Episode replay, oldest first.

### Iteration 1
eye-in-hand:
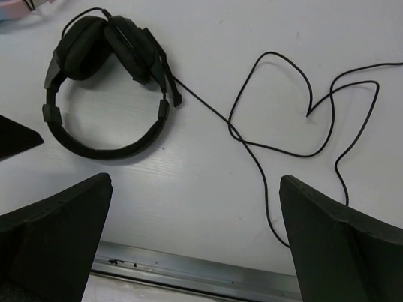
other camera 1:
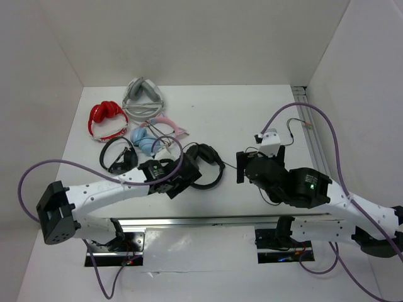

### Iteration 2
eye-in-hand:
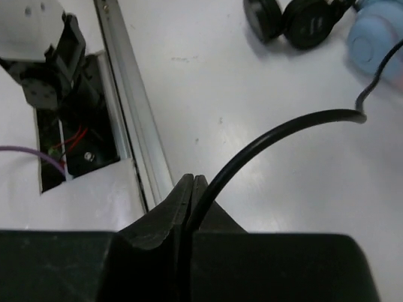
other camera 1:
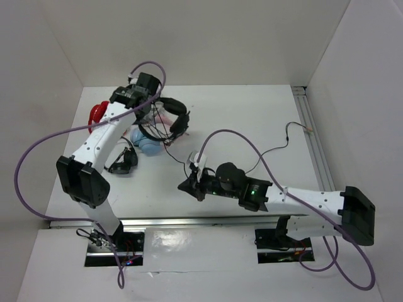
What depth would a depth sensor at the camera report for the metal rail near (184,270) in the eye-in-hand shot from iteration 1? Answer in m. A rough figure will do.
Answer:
0.39
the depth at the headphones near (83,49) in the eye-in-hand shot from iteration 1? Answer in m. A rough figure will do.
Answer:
0.37
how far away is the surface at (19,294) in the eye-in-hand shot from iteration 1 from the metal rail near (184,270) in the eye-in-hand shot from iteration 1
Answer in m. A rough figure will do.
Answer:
0.33
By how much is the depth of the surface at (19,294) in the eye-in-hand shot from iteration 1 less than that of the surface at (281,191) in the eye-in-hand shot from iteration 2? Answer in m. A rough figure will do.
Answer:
0.25
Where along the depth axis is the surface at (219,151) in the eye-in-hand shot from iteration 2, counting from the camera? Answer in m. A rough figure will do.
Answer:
0.37
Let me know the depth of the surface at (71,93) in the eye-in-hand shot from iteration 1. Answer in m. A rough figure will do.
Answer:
0.43
